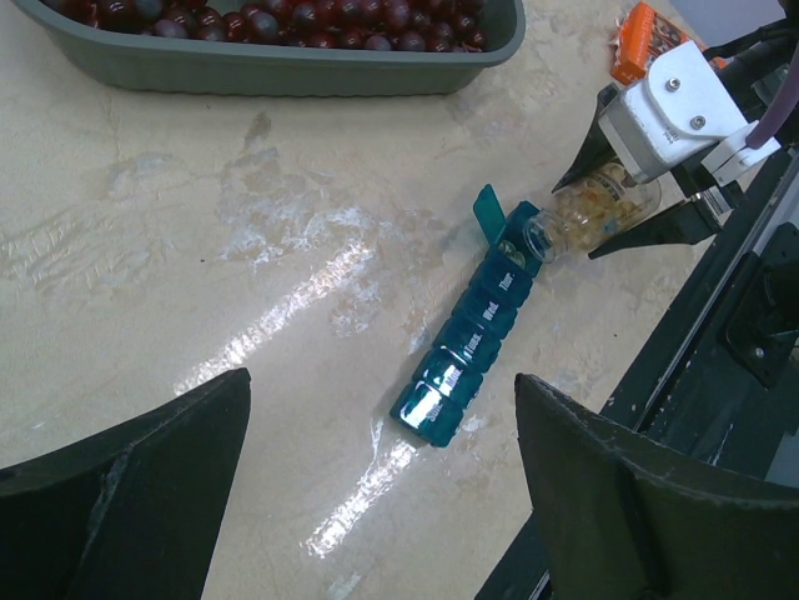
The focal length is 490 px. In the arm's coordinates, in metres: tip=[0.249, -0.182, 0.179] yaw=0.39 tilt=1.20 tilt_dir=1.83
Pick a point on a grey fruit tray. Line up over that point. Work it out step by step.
Grey fruit tray: at (122, 61)
Going straight down, the gripper lands at: (305, 430)
Error right in the picture ~ -0.126 m
Error up in the picture ~ 0.199 m
Picture right, in the arm's axes = (cos(yaw), sin(yaw)) = (cos(0.39), sin(0.39)) = (0.925, 0.380)
Picture up, in the arm's axes = (-sin(yaw), cos(yaw)) = (-0.380, 0.925)
Move = error right * picture right + error up * picture up = -0.126 * (0.925, 0.380) + 0.199 * (-0.380, 0.925) = (-0.192, 0.136) m
New position = tip + move = (0.249, -0.182) + (-0.192, 0.136) = (0.057, -0.046) m
Distance to move = sqrt((-0.192)**2 + 0.136**2) = 0.235 m
Already lined up (within 0.02 m)? 0.235 >= 0.02, so no
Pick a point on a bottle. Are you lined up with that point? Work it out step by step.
Bottle: at (606, 205)
Going straight down, the gripper lands at: (305, 430)
Error right in the picture ~ 0.182 m
Error up in the picture ~ 0.147 m
Picture right, in the arm's axes = (cos(yaw), sin(yaw)) = (cos(0.39), sin(0.39)) = (0.925, 0.380)
Picture up, in the arm's axes = (-sin(yaw), cos(yaw)) = (-0.380, 0.925)
Move = error right * picture right + error up * picture up = 0.182 * (0.925, 0.380) + 0.147 * (-0.380, 0.925) = (0.112, 0.205) m
New position = tip + move = (0.249, -0.182) + (0.112, 0.205) = (0.361, 0.023) m
Distance to move = sqrt(0.112**2 + 0.205**2) = 0.234 m
Lined up (within 0.02 m)? 0.234 >= 0.02, so no
